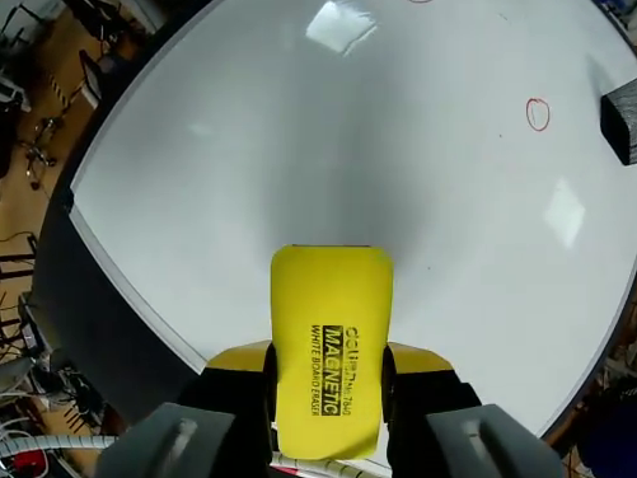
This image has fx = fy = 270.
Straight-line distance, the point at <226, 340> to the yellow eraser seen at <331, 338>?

12.1 cm

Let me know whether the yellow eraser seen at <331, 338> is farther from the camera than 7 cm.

yes

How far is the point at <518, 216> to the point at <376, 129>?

12.9 cm

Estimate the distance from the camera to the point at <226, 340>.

18.0 cm

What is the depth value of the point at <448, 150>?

16.8 cm

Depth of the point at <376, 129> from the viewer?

17.0 cm

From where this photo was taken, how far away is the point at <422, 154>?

16.9 cm

